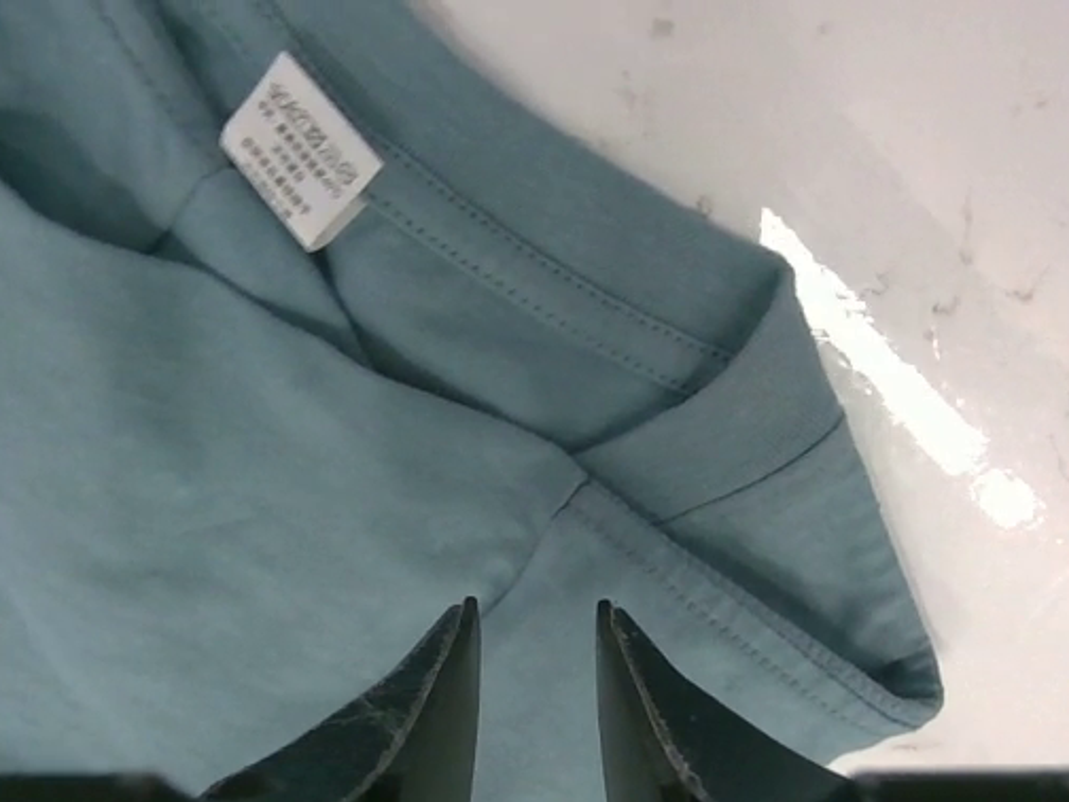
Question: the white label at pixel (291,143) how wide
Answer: Approximately 2.5 cm.

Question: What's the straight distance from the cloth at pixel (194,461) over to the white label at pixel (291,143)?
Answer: Close to 6.6 cm.

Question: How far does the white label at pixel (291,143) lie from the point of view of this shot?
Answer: That's 13.8 cm.

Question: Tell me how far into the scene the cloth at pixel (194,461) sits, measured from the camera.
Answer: Its depth is about 16.7 cm.

